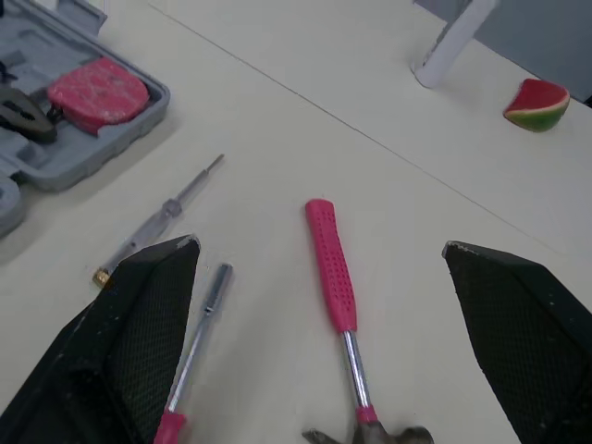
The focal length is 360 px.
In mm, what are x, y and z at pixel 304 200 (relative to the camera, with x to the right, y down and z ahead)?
(6, -18, 288)

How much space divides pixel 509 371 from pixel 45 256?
0.23m

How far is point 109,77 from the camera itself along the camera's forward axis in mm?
264

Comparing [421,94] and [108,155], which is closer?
[108,155]

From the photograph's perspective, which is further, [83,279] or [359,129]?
[359,129]

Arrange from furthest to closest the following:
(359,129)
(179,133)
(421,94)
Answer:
(421,94) > (359,129) > (179,133)

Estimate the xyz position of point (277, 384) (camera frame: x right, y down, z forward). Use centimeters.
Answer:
(-1.1, 9.3, 20.6)

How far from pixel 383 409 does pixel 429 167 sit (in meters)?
0.25

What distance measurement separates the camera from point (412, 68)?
0.47 metres

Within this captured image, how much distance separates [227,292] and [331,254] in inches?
3.00

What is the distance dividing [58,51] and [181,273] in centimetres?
28.4

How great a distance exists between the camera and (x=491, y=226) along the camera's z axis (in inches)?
13.99

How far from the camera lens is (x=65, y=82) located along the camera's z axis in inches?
9.73

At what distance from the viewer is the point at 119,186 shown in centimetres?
23.9

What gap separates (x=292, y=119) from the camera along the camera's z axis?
0.34 m

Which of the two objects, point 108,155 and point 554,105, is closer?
point 108,155

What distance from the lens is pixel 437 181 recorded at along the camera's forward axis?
36.5cm

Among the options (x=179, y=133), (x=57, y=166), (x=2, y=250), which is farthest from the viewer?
(x=179, y=133)

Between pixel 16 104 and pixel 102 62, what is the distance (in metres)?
0.07

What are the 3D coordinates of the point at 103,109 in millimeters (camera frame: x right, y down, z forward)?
(-134, -78, 245)

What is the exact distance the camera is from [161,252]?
8.1 centimetres

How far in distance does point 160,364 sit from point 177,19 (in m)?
0.38

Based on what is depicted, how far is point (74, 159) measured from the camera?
0.730 feet
